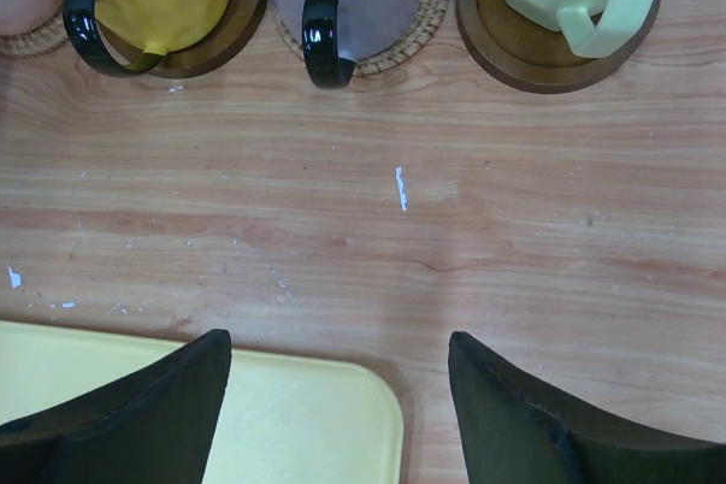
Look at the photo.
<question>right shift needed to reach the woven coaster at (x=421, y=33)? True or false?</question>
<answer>True.</answer>
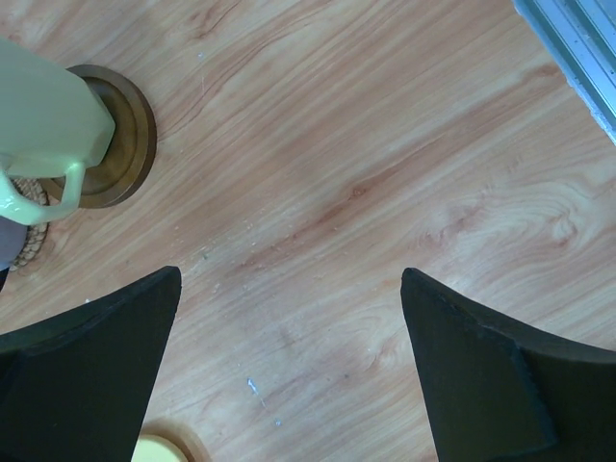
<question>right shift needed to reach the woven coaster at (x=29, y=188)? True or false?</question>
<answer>False.</answer>
